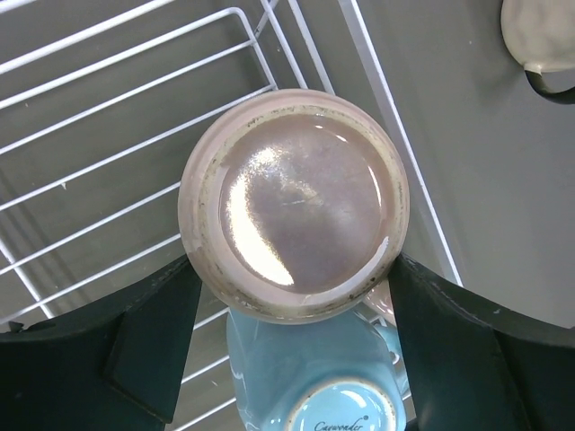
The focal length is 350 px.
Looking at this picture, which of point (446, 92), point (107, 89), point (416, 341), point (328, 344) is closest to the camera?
point (416, 341)

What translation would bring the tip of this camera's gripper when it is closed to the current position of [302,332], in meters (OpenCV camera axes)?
(0.003, 0.031, 0.002)

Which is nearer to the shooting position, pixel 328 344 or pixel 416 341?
pixel 416 341

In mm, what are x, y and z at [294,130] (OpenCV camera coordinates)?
(1, -29, 119)

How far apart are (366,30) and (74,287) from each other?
0.887 ft

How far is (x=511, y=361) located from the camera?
6.3cm

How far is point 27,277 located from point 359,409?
0.224 meters

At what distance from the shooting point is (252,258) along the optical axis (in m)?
0.122

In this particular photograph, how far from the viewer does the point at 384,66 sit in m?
0.255

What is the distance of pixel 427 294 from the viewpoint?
104mm

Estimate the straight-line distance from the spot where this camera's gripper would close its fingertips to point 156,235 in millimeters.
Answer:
132

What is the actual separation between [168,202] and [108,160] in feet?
0.152

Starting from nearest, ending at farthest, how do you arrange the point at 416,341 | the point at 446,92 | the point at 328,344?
the point at 416,341 → the point at 328,344 → the point at 446,92

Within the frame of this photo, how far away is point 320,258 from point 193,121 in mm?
153

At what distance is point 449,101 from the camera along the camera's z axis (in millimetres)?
270

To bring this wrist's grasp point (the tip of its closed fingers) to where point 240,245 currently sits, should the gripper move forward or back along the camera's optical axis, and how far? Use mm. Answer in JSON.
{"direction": "back", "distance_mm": 28}

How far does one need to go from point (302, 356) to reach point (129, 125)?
0.595 feet

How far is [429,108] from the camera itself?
0.267m

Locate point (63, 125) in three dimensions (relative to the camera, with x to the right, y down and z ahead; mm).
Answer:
(-143, -57, 218)

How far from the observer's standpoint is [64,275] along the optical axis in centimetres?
23.3

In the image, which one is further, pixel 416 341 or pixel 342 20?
pixel 342 20

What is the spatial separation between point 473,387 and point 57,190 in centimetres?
24.8

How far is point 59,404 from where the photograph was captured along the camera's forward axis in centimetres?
6.4

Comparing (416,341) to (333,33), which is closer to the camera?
(416,341)

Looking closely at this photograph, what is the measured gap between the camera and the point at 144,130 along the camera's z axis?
230 millimetres

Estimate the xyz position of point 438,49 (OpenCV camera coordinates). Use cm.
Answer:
(11.0, -12.5, 26.1)

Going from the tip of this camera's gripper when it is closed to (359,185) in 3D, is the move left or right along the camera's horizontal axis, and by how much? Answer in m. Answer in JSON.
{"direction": "right", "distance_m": 0.023}
